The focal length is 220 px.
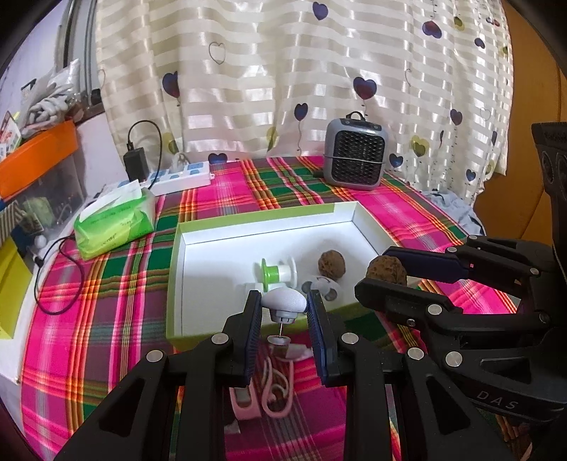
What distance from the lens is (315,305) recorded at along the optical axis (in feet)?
0.335

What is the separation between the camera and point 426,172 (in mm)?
620

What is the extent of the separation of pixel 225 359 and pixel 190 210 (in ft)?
0.981

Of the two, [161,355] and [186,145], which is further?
[186,145]

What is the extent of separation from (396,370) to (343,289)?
160 mm

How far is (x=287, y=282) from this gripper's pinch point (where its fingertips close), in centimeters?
7.3

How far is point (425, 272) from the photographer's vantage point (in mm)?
116

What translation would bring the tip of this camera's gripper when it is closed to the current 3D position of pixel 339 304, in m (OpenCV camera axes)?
(0.055, 0.028, 0.073)

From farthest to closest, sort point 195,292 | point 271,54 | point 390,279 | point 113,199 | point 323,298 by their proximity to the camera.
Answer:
point 271,54 → point 113,199 → point 195,292 → point 323,298 → point 390,279

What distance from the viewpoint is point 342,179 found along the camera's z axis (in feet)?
1.261

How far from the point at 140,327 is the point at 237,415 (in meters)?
0.130

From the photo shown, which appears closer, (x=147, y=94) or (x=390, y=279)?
(x=390, y=279)

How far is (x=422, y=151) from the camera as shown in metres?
0.571

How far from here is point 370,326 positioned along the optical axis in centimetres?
18.7

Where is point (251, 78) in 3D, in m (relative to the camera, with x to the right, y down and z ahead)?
(-0.067, -0.345, 0.369)

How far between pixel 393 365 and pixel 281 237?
0.734 feet

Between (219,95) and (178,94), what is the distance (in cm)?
9.3

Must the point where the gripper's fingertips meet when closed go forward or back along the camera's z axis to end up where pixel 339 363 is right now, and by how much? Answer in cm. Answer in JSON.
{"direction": "back", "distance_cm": 6.2}

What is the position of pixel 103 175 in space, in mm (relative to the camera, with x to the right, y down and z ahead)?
(-455, -165, 393)

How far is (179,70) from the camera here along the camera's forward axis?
29.0 cm

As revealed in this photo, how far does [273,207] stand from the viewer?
335 millimetres

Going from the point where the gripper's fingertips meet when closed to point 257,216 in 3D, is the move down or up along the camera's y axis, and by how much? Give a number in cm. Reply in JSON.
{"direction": "up", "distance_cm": 6.4}

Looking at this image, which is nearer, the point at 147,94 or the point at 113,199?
the point at 113,199

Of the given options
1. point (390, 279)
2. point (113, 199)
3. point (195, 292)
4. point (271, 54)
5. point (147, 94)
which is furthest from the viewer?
point (271, 54)

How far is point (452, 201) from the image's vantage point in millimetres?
522

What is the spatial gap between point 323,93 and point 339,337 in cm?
51.7

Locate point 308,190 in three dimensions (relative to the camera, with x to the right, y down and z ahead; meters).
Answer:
(0.045, -0.092, 0.391)
